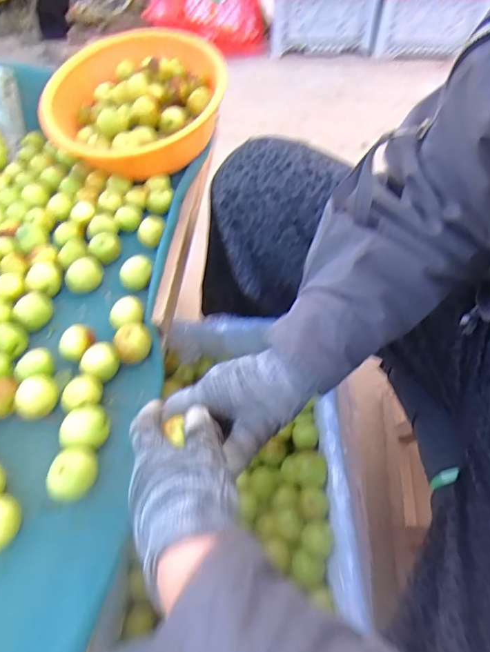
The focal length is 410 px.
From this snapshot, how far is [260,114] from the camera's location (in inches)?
55.24

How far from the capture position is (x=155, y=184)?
22.82 inches

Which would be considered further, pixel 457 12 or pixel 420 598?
pixel 457 12

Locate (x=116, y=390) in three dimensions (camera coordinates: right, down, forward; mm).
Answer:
(-132, 65, 426)

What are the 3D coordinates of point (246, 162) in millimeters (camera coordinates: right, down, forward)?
(1, -181, 446)

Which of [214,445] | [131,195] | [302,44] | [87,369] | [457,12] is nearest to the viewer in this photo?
[214,445]

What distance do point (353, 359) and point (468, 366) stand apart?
0.397ft

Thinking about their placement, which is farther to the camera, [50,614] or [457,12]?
[457,12]

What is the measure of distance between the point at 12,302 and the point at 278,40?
6.179 ft

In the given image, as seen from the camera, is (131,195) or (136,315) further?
(131,195)

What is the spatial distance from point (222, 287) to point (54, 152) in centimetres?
32.6

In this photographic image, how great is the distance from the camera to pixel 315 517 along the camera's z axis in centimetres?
51.4

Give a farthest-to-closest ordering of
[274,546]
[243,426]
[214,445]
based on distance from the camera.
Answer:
[274,546] > [243,426] > [214,445]

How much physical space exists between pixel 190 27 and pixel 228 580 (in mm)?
2045

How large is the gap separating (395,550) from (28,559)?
50.9cm

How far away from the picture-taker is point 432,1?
1576 millimetres

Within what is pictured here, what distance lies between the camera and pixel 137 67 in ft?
2.150

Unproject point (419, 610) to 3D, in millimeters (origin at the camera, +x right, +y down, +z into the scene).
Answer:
(114, 185, 285)

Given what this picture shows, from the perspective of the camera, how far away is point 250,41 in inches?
71.14

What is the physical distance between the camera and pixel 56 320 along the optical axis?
18.76 inches

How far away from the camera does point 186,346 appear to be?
63.9 centimetres

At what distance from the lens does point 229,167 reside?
45.9 centimetres

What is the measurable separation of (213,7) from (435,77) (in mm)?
967
